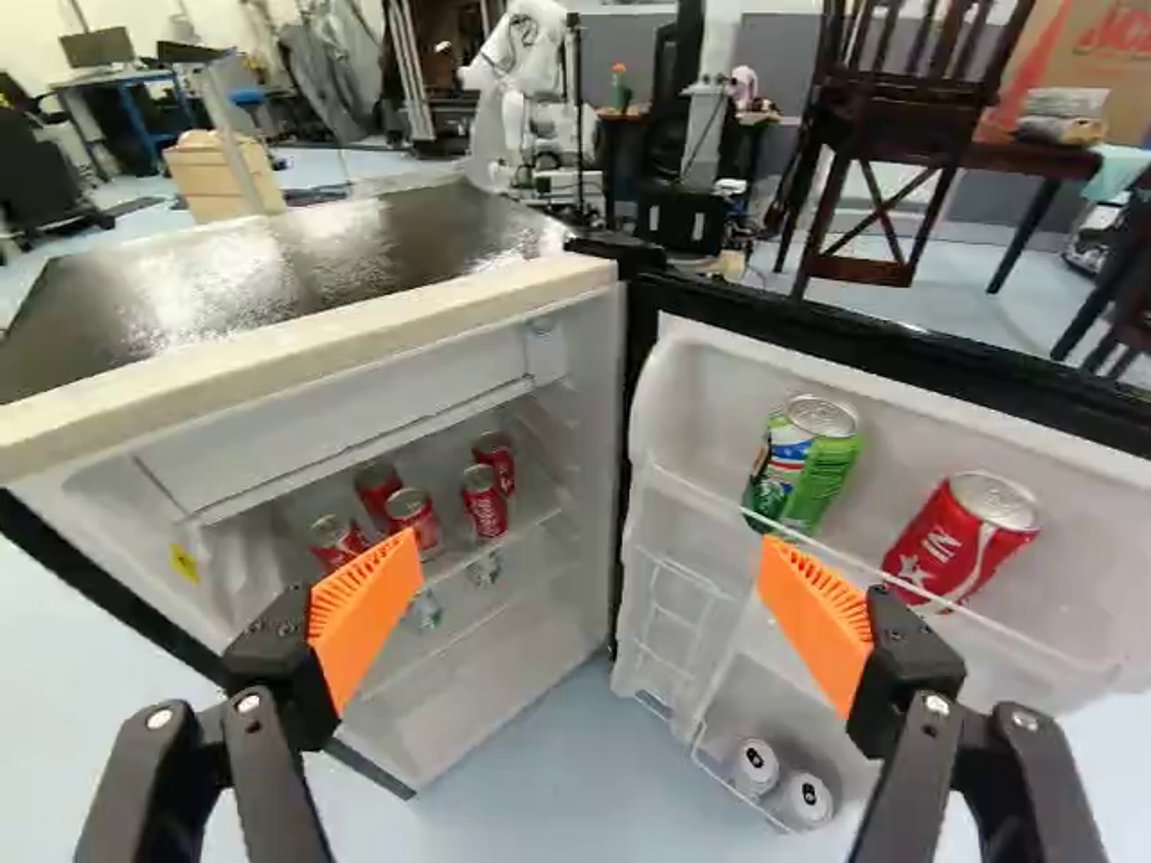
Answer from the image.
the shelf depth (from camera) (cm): 65.9
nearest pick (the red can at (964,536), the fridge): red can
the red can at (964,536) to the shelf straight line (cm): 50.9
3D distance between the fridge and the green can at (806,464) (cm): 45.8
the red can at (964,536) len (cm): 9.0
